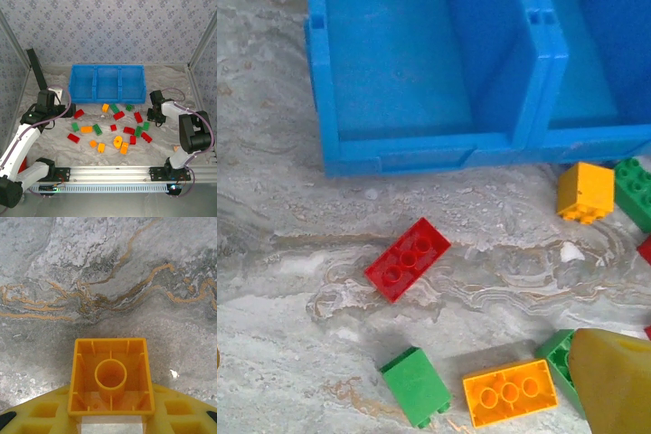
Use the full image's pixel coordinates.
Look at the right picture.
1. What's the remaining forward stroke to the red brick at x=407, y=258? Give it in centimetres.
The forward offset of the red brick at x=407, y=258 from the gripper's fingertips along the gripper's pointing direction is 16.3 cm.
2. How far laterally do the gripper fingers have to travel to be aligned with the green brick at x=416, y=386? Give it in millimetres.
The lateral shift required before the jaws line up with the green brick at x=416, y=386 is 17 mm to the right.
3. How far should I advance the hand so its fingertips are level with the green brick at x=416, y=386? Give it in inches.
Moving straight along its axis, the tool tip reaches the level of the green brick at x=416, y=386 after 3.7 in.
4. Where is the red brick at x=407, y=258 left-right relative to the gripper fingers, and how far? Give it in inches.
The left-right offset of the red brick at x=407, y=258 with respect to the end effector is 0.5 in to the right.
